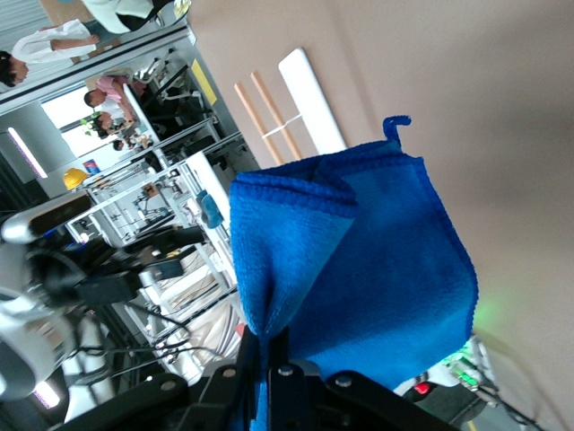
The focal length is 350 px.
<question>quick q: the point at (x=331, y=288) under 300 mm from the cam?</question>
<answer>Yes</answer>
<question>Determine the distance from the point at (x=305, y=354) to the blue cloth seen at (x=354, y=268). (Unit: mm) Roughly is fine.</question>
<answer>45 mm or so.</answer>
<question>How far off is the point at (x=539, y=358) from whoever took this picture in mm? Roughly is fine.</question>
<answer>Its depth is about 570 mm.</answer>
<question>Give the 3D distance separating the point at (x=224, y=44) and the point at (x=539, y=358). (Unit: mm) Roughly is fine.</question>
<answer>Close to 1054 mm.</answer>
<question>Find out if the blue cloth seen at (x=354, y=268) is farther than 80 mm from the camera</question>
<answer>Yes</answer>
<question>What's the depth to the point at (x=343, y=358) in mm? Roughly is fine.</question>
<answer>It's roughly 159 mm from the lens.</answer>
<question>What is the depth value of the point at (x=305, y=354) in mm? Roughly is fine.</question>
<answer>Maybe 155 mm.</answer>
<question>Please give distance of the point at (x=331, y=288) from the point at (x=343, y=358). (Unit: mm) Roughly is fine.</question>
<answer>Close to 32 mm.</answer>
